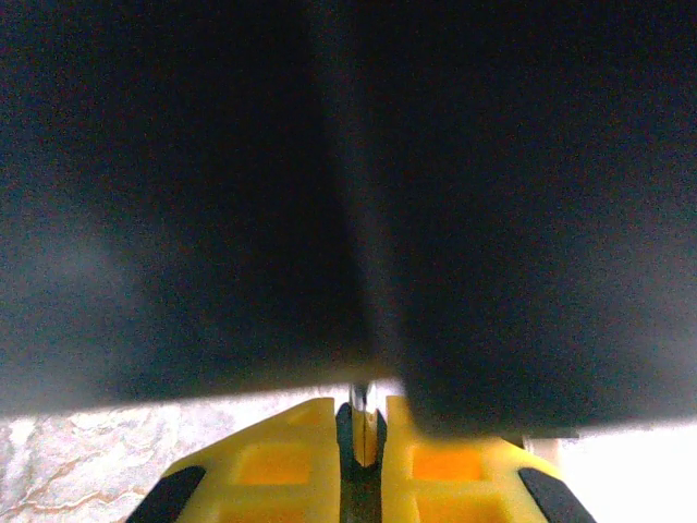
1. Can you tell how far pixel x=48, y=477 is from the camera (inches)? Tell me briefly.
The z-distance from the camera to pixel x=48, y=477 is 4.0 inches.
2. What's the as-the-crow-flies distance from pixel x=485, y=481 to pixel x=187, y=448 (inches)? Tell me briefly.
In the real scene, pixel x=485, y=481 and pixel x=187, y=448 are separated by 5.5 inches, point to point.
3. Which of pixel x=670, y=440 and pixel x=309, y=435 is the camera farther from? Tell me briefly.
Looking at pixel x=670, y=440 and pixel x=309, y=435, the one further back is pixel x=670, y=440.
4. Along the viewing direction, how far away is pixel x=64, y=473 (inches)? Tell me briefly.
Pixel x=64, y=473 has a depth from the camera of 4.2 inches.
5. What depth does the camera see pixel x=485, y=481 at (inches)? Tell me briefly.
Pixel x=485, y=481 has a depth from the camera of 2.4 inches.
6. Looking at this photo, what's the depth of pixel x=187, y=448 (inches)? Tell me briefly.
In this image, the depth of pixel x=187, y=448 is roughly 6.5 inches.
